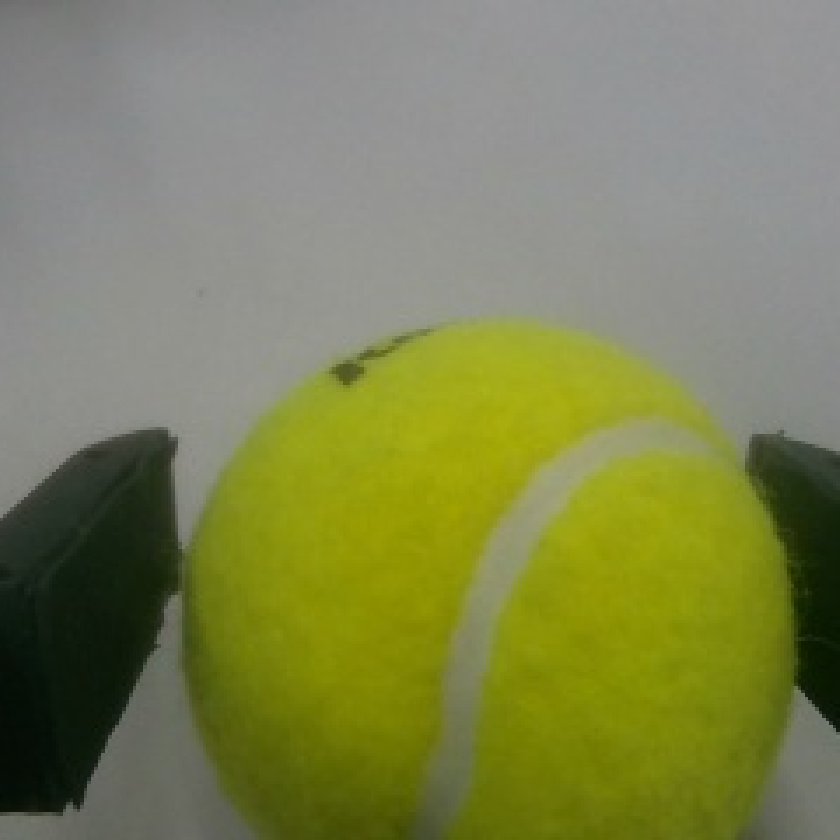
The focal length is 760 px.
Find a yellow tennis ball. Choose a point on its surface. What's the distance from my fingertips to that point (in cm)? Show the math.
Where the fingertips would meet: pixel (444, 463), depth ≈ 11.2 cm
Yellow tennis ball: pixel (491, 645), depth ≈ 6.1 cm
Forward = object depth - fingertip depth = 6.1 - 11.2 = -5.1 cm
Right of the fingertips ≈ 0.0 cm
Down from the fingertips ≈ 1.2 cm
Distance = √(forward² + right² + down²) = √((-5.1)² + 0.0² + 1.2²) = 5.2 cm
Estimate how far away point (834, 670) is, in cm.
7.8
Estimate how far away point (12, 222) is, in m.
0.179
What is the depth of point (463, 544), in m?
0.063
